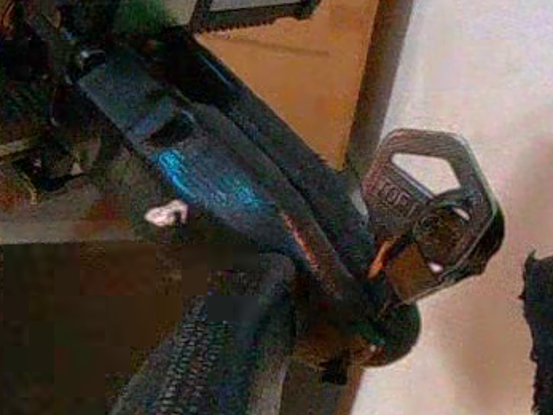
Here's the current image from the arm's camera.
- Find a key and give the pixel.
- 427,211
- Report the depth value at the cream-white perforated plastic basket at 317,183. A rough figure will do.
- I can't spot any cream-white perforated plastic basket.
